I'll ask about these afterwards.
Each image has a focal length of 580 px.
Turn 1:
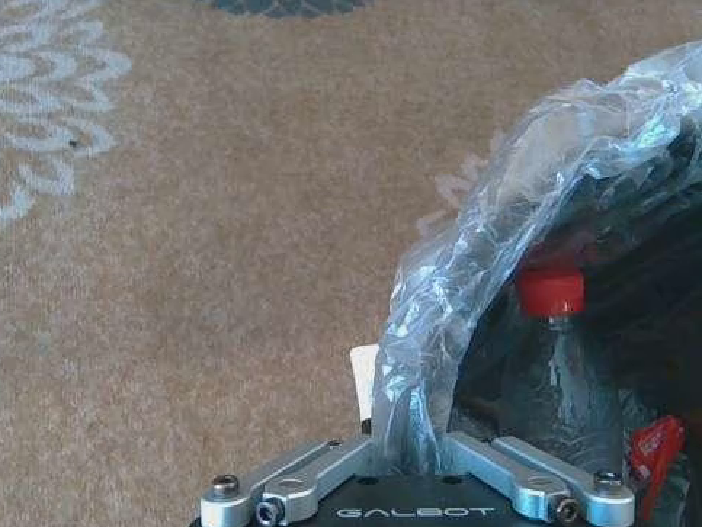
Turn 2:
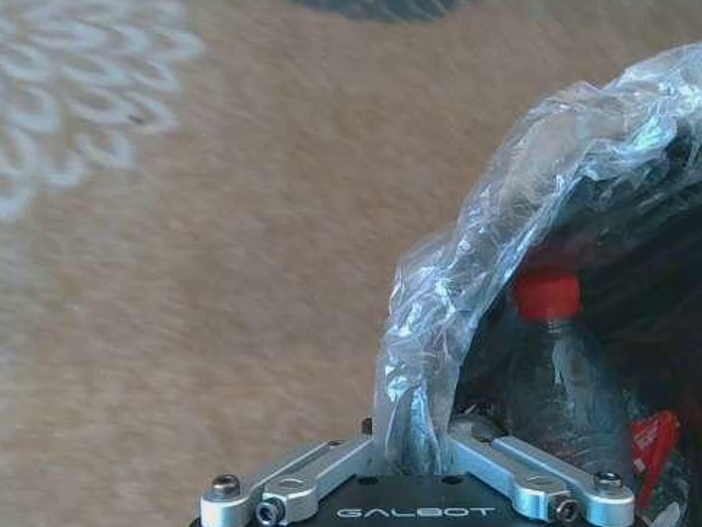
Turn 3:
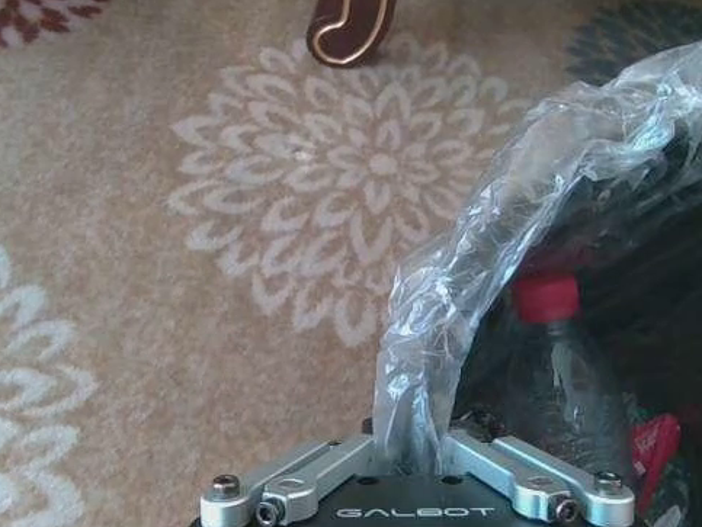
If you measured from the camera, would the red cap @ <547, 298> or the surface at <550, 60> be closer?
Closer: the red cap @ <547, 298>
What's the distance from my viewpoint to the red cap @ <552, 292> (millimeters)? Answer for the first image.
Somewhere near 217mm.
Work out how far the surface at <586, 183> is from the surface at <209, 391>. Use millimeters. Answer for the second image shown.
It comes to 344mm.
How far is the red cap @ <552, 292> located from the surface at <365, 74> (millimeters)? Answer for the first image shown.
484mm or so.
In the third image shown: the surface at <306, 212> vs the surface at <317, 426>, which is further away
The surface at <306, 212>, I'd say.
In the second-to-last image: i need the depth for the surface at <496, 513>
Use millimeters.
The depth is 122mm.
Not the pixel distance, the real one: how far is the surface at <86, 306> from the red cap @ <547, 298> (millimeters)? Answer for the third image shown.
About 441mm.
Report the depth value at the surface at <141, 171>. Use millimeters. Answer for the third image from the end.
I'd say 540mm.
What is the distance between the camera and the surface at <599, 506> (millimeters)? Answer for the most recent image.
Around 112mm.
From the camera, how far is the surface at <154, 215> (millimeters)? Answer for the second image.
Depth: 493mm.
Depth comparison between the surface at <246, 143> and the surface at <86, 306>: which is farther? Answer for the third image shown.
The surface at <246, 143> is more distant.
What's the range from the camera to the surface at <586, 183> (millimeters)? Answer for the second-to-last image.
165mm.
